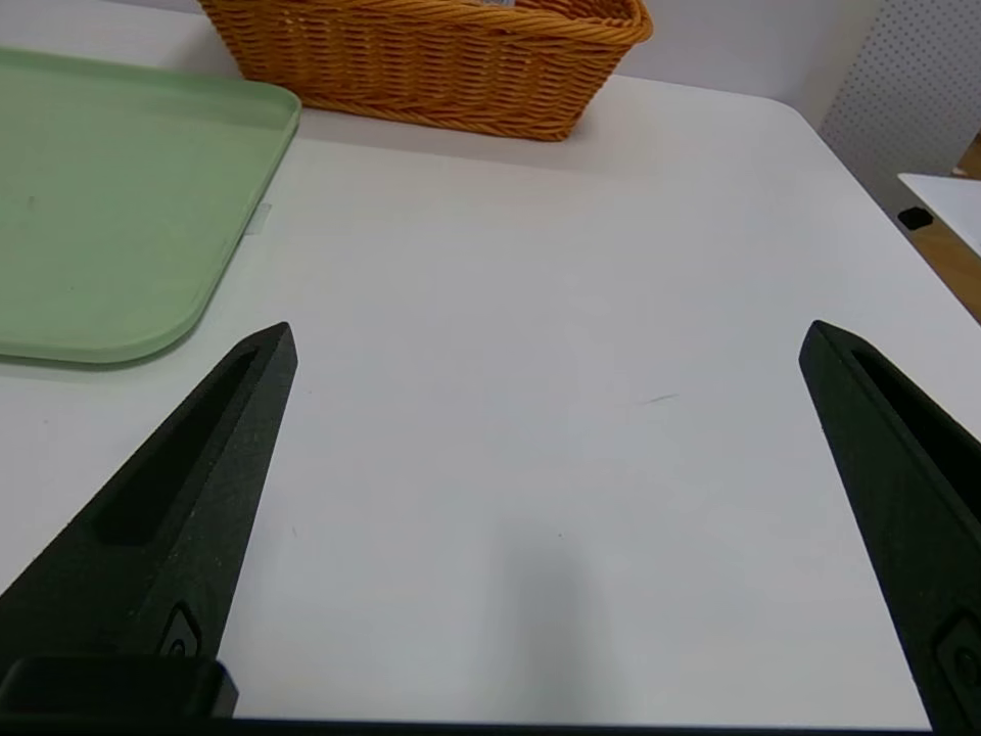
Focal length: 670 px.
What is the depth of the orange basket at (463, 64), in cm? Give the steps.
Real size ≈ 24.4 cm
Edge pixels: (240, 70), (612, 70)
Apparent size = 612 - 240 = 372 px
Depth = focal length * real size / apparent size = 670 * 24.4 / 372 = 43.9 cm
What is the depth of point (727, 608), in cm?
21.6
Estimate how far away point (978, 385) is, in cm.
33.2
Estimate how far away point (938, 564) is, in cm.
8.4
